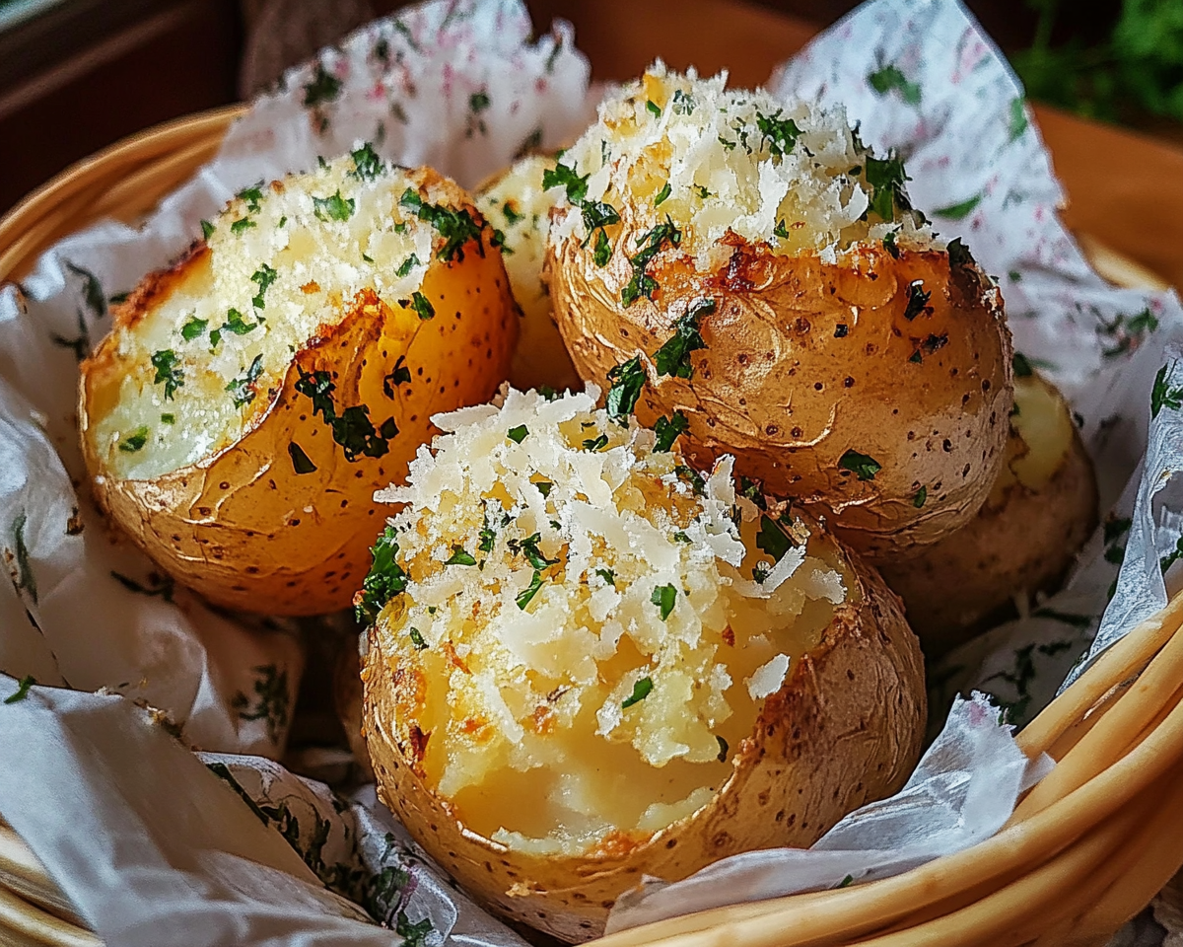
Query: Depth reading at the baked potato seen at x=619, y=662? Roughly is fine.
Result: 22cm.
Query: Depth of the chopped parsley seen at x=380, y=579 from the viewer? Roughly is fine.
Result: 24cm.
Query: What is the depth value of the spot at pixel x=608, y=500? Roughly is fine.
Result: 23cm.
